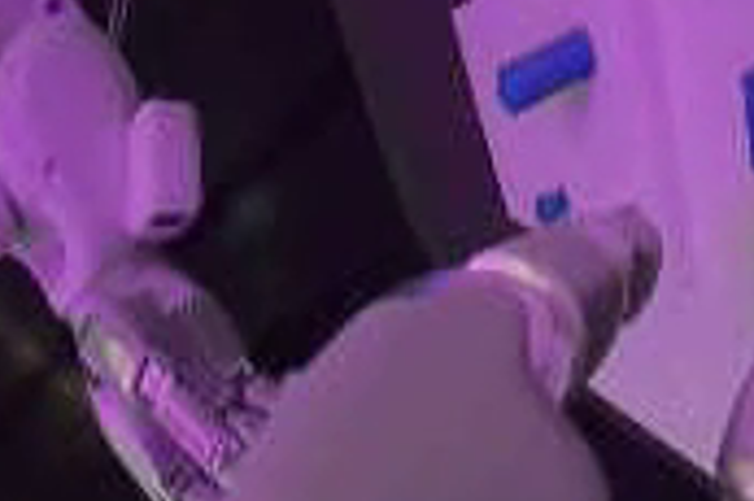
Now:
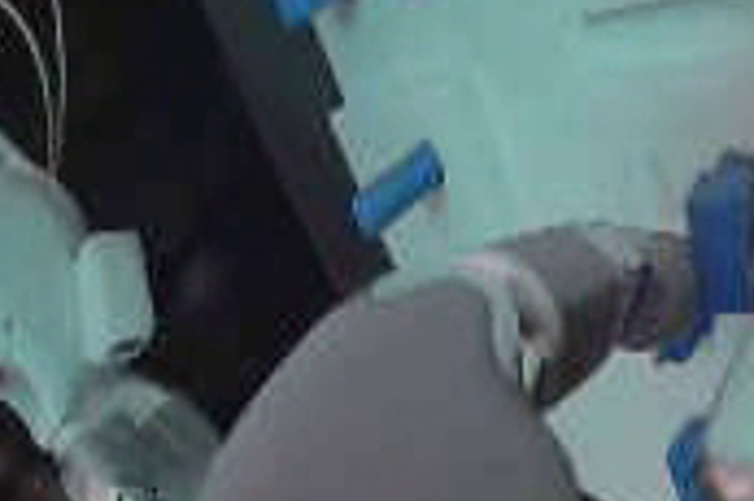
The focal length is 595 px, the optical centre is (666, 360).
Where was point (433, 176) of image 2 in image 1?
[582, 65]
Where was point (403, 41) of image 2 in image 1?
out of view
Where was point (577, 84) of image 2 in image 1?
out of view
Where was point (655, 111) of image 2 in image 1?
out of view
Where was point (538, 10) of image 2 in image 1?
out of view
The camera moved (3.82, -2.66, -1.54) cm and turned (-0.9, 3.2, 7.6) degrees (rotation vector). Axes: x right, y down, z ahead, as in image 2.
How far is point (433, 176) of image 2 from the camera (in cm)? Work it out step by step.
Match in image 1: (582, 65)
Lens distortion: too large to triangulate
Depth ≈ 21.5 cm
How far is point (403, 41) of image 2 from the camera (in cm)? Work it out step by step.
Match in image 1: out of view, so can't triangulate
Depth ≈ 20.6 cm
